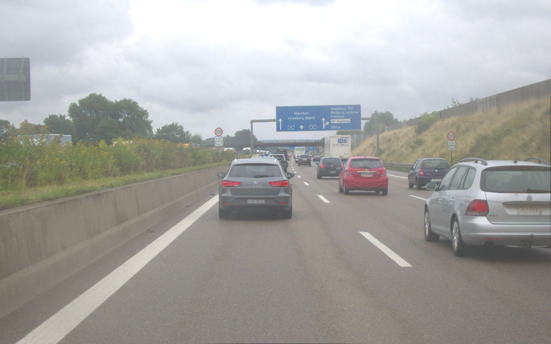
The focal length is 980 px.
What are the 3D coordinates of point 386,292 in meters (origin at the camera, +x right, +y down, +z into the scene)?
(1.26, 1.38, 10.99)

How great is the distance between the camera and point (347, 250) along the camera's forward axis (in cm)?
1569

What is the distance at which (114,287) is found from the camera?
36.7 ft

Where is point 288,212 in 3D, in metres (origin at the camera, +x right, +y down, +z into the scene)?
(0.31, 0.95, 21.10)

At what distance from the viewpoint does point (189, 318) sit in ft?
30.0

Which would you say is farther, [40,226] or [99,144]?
[99,144]

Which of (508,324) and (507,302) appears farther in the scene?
(507,302)

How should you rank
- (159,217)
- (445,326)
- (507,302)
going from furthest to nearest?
(159,217)
(507,302)
(445,326)

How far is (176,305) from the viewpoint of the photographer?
9.80m

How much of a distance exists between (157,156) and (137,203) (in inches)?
712

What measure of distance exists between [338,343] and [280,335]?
552 millimetres

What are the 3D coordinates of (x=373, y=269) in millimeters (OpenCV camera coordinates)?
(1333, 1335, 13090)

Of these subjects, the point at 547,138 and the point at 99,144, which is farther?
the point at 547,138

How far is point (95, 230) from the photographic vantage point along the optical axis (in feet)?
45.2

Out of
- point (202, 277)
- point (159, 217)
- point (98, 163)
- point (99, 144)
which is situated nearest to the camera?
point (202, 277)

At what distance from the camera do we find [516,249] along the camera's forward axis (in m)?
12.6

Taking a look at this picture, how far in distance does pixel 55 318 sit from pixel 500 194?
20.5 ft

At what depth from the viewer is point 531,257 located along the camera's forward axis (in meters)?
12.7

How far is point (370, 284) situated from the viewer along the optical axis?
38.0ft

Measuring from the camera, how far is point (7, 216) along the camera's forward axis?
966 centimetres

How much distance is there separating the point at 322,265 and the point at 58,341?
19.8 feet

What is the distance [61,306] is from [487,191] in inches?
232

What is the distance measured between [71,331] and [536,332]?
4.04 metres
